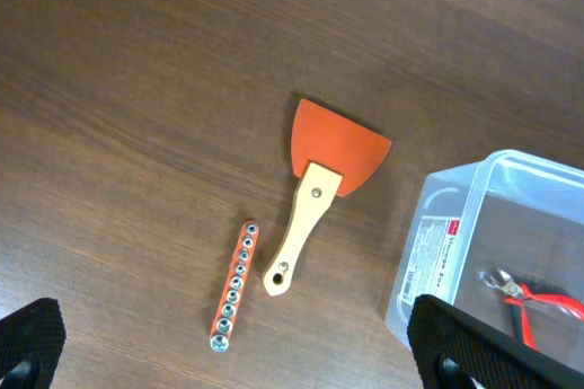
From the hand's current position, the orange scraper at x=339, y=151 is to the right.
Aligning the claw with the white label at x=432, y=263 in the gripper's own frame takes 6.3 in to the right and 4.6 in down.
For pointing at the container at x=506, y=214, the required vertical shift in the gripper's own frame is down.
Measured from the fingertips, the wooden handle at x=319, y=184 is 10.4 in away.
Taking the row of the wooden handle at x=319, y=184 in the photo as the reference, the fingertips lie below it.
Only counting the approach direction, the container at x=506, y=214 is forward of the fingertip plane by 10.0 in.
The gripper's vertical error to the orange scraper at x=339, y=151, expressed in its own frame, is 2.0 in down.
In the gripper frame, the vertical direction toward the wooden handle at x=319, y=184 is down.
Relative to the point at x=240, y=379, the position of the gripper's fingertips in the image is higher.
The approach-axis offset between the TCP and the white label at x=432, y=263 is 6.8 in.
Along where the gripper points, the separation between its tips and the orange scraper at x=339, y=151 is 10.2 in.
